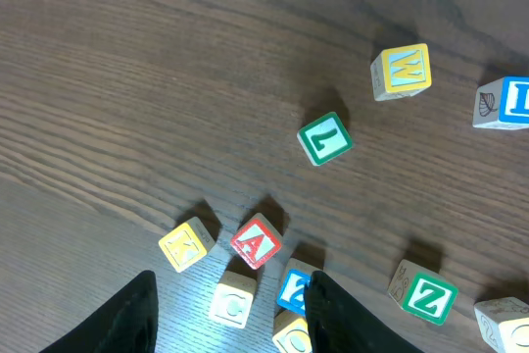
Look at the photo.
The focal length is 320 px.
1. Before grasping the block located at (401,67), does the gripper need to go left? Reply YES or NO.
NO
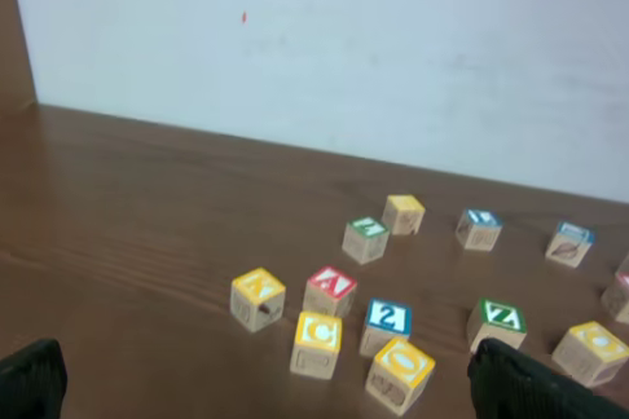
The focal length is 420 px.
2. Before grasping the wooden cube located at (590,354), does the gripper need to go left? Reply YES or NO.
NO
